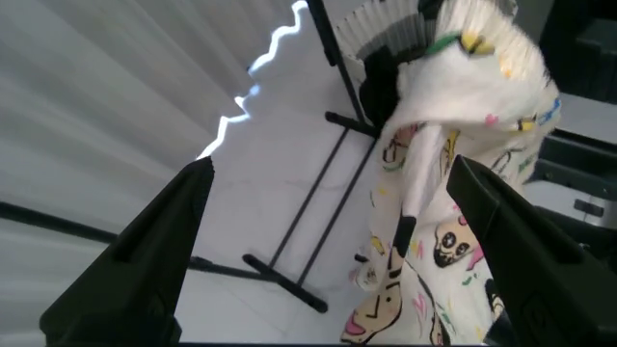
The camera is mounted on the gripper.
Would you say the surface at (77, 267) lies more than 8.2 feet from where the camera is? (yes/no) No
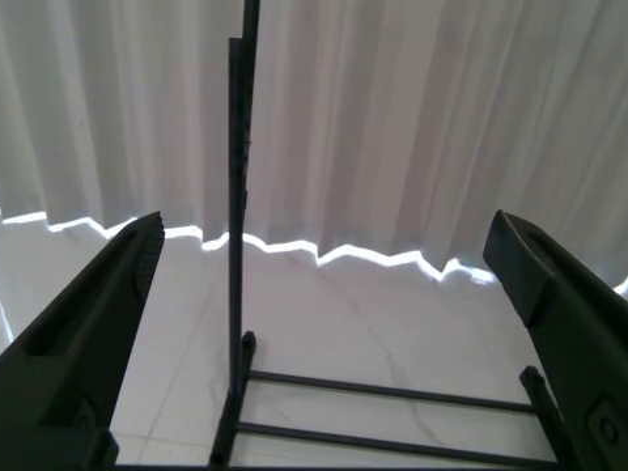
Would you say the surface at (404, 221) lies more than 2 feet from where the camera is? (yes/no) Yes
